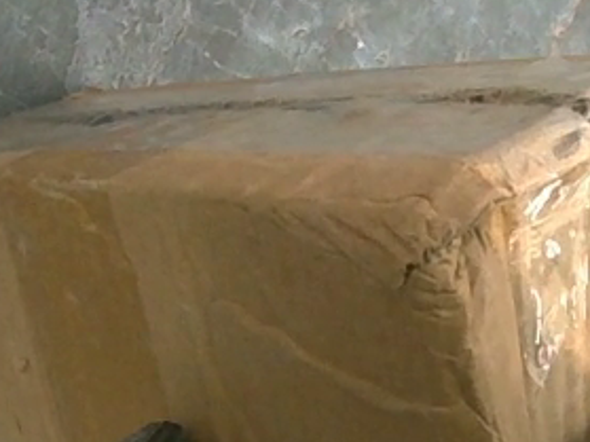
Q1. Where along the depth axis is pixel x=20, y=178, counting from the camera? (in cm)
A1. About 16.7 cm.

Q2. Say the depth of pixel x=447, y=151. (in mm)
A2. About 110 mm.

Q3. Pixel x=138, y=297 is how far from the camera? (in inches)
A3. About 5.7 in.

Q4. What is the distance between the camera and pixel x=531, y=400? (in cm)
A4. About 11.2 cm.

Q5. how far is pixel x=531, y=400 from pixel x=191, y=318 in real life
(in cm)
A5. About 5.1 cm.

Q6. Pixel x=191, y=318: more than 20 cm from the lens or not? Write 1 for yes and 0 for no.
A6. 0

